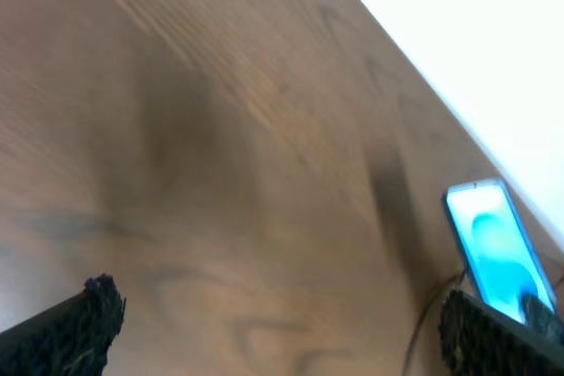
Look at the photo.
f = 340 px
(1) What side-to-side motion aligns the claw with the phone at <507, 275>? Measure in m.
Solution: 0.214 m to the right
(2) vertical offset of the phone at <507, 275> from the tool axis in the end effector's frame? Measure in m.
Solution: 0.142 m down
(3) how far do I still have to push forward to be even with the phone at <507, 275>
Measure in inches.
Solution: 7.1 in
